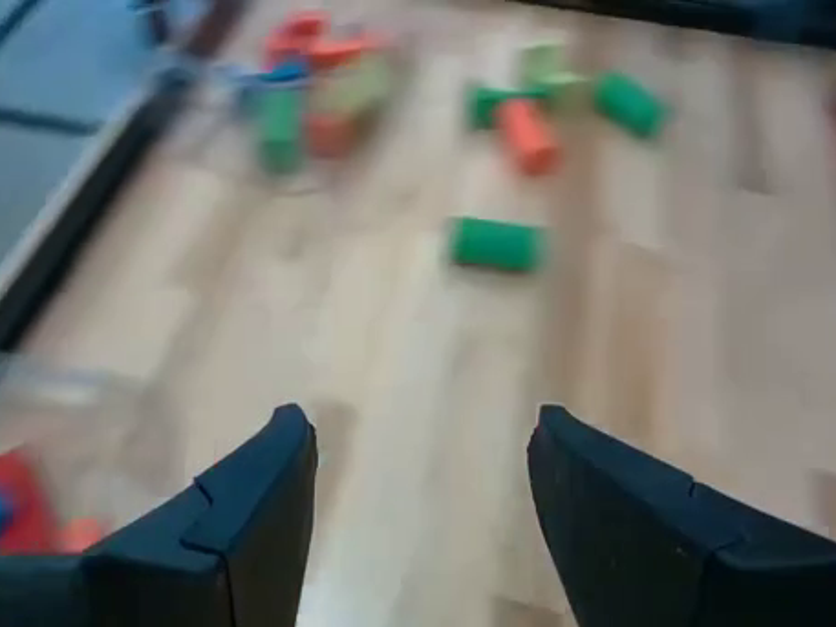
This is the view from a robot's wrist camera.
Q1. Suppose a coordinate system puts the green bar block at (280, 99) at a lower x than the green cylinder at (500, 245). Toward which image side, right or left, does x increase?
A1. right

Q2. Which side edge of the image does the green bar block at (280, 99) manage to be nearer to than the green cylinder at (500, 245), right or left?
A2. left

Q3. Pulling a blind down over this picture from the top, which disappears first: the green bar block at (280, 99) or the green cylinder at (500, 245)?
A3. the green bar block

